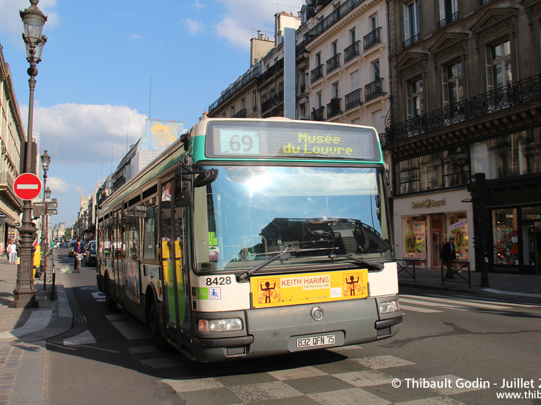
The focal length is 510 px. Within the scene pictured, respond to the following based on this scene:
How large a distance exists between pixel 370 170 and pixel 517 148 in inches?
678

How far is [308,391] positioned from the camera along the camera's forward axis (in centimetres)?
481

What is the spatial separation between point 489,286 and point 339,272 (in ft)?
41.0

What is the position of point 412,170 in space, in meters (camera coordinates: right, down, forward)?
(7.55, -1.69, 27.14)

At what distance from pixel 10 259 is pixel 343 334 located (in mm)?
33051

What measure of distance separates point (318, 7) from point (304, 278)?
125ft

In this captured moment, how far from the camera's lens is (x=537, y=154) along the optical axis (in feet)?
64.7

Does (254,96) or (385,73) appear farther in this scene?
(254,96)

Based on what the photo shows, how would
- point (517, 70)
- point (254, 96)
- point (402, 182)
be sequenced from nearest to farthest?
point (517, 70)
point (402, 182)
point (254, 96)

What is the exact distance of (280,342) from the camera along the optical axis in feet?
16.4

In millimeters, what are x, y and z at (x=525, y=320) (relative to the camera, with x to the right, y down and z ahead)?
(4391, 2039, 8785)

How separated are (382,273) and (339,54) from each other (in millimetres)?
31125

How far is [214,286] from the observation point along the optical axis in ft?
16.2

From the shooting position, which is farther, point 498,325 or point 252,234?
point 498,325

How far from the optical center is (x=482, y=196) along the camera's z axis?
15.2 metres

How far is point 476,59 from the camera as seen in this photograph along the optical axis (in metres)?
22.6

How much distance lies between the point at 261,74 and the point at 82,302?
35.8 meters

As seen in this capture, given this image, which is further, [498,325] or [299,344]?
[498,325]

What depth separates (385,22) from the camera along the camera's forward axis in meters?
29.6

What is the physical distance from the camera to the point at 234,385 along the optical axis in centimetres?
512

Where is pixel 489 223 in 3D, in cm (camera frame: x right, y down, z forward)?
(943, 91, 2193)

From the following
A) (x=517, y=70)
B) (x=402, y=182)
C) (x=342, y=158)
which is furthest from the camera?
(x=402, y=182)

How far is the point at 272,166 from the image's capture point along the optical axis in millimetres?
5489
